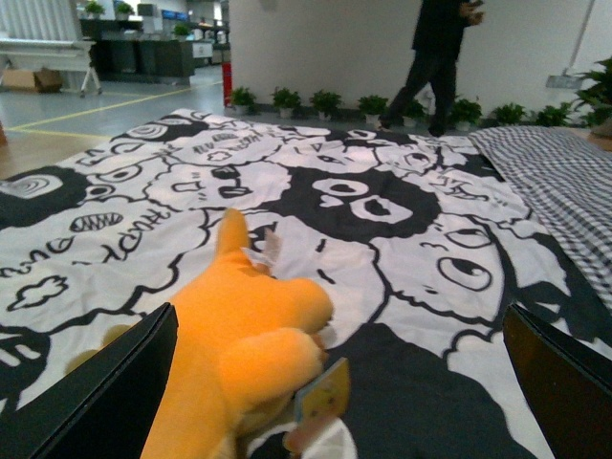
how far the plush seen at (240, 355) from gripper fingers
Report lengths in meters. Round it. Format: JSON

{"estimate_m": 0.18}

